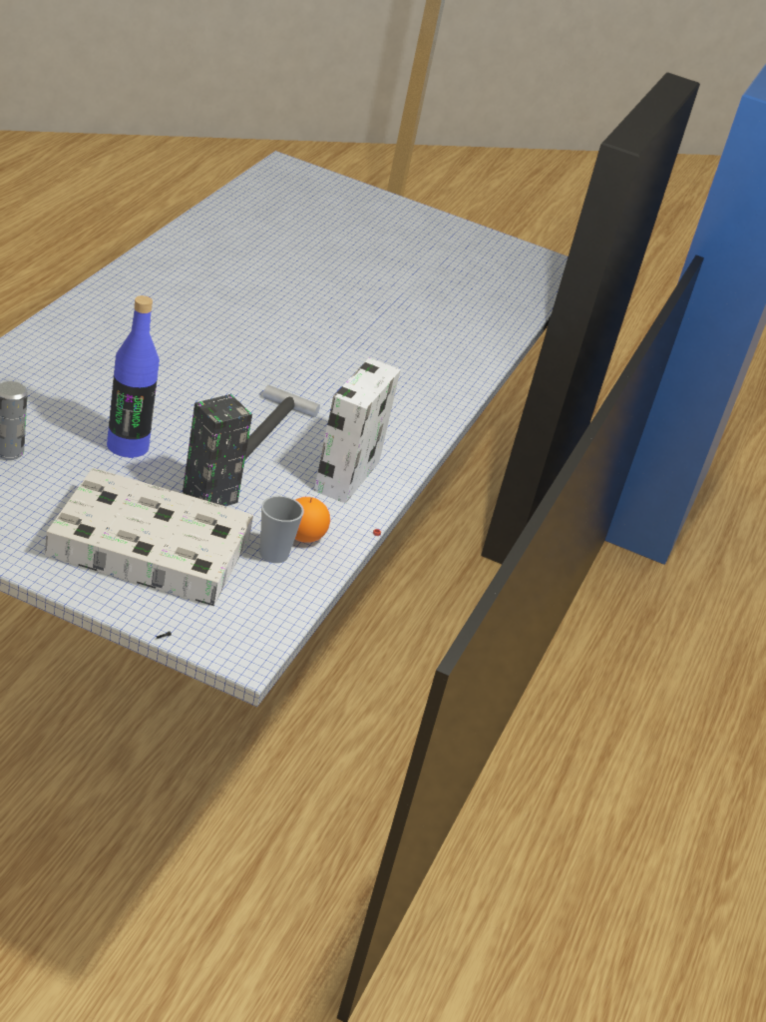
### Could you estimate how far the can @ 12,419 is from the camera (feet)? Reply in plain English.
Around 8.4 feet.

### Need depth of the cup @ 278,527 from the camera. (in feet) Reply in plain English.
Roughly 8.1 feet.

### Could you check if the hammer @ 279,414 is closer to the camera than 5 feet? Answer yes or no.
No

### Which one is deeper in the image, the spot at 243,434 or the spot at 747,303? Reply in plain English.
Looks like the spot at 747,303.

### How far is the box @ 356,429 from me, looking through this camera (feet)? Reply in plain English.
About 8.5 feet.

